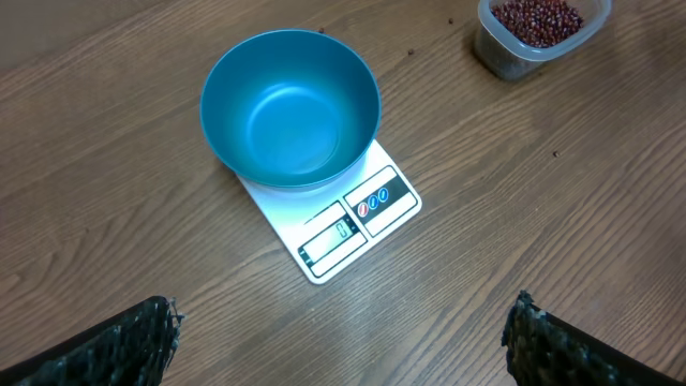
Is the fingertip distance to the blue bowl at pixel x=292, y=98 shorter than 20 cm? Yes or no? No
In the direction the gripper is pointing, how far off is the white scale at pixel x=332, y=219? About 25.4 cm
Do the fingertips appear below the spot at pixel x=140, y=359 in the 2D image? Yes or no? No
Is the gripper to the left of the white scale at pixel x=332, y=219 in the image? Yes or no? No
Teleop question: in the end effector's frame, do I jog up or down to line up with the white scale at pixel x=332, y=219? Down
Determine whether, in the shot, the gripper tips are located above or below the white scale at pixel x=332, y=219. Below
